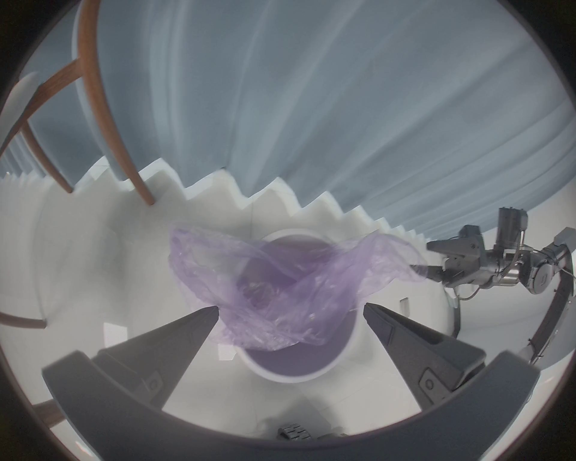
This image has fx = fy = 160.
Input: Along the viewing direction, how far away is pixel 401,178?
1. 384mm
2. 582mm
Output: 1.
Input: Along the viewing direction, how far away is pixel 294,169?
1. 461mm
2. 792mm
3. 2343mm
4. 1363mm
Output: 1.
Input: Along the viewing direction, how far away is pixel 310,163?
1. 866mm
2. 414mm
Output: 2.
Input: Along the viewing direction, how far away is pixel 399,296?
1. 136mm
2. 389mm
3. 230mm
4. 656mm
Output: 4.
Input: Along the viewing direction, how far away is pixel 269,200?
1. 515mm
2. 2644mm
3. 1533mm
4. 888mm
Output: 1.
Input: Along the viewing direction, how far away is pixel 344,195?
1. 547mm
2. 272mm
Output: 1.
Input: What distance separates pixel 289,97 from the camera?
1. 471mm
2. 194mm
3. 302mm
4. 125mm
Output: 2.
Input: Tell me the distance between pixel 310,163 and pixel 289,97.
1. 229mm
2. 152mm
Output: 1.
